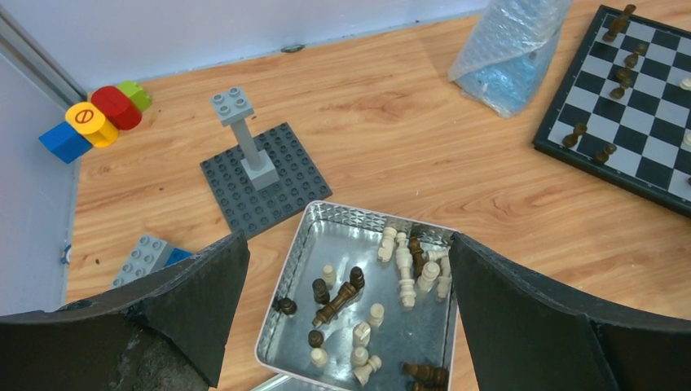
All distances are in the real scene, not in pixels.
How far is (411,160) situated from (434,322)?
0.666 ft

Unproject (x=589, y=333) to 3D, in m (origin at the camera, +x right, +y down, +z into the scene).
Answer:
(0.044, 0.025, 0.064)

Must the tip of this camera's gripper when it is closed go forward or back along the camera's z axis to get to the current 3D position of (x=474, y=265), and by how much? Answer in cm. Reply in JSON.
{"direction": "back", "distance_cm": 2.8}

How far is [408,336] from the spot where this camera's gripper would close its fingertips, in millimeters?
251

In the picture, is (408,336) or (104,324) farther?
(408,336)

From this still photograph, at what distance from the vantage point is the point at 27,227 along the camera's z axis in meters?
0.407

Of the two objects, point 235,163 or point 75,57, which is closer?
point 235,163

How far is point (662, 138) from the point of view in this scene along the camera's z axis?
44.2cm

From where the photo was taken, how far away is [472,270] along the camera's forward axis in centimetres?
12.4

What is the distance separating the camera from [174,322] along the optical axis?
0.087 m

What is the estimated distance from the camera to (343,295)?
0.362 metres

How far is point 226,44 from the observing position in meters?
0.544

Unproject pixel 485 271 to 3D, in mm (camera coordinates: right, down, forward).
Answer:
(42, 23, 112)

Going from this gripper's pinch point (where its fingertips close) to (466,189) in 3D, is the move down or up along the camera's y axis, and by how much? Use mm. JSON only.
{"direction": "up", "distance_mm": 29}

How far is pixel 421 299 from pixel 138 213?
358 millimetres

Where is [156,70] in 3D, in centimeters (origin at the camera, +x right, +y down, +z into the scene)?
(-30.8, -20.2, 54.9)

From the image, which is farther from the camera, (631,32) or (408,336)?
(631,32)

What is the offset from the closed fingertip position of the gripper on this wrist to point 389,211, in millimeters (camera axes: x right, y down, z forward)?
(48, -2, 280)

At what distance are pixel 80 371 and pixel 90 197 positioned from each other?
489 mm

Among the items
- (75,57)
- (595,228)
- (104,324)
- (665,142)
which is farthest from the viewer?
(75,57)

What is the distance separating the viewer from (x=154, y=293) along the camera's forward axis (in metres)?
0.082

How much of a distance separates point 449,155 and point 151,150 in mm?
404

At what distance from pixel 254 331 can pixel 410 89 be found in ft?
1.262

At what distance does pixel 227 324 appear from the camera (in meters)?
0.125

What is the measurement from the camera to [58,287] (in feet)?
1.400

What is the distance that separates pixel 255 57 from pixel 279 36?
0.050 metres

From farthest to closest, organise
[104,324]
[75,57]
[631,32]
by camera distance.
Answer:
[631,32] → [75,57] → [104,324]
